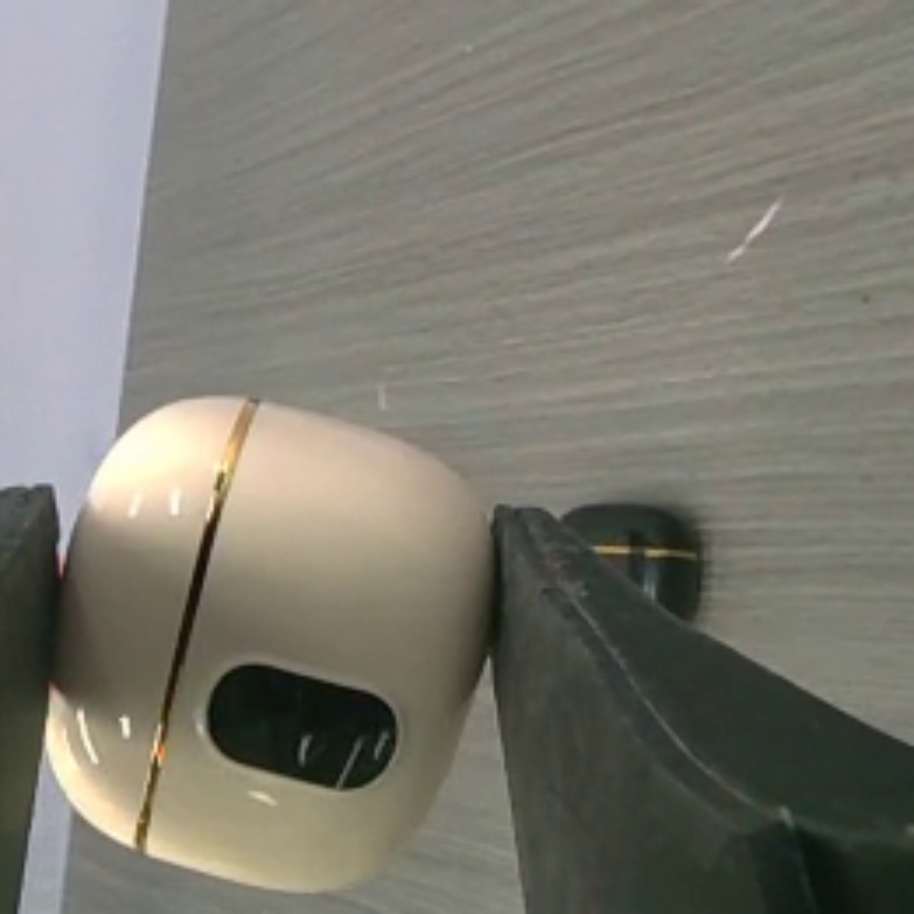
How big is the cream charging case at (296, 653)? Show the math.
Actual span ≈ 4.2 cm
Endpoints: (65, 588), (469, 703)
Apparent span = √((469 − 65)² + (703 − 588)²) = 420 px
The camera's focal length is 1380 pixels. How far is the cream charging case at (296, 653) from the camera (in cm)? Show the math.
Distance from the camera = focal length × actual span ÷ apparent span = 1380 × 4.2 ÷ 420 = 13.8 cm
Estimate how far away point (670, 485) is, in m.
0.425
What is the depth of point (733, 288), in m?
0.419
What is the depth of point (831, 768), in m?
0.078
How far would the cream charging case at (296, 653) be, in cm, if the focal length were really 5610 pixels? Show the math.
Distance from the camera = focal length × actual span ÷ apparent span = 5610 × 4.2 ÷ 420 = 56.1 cm
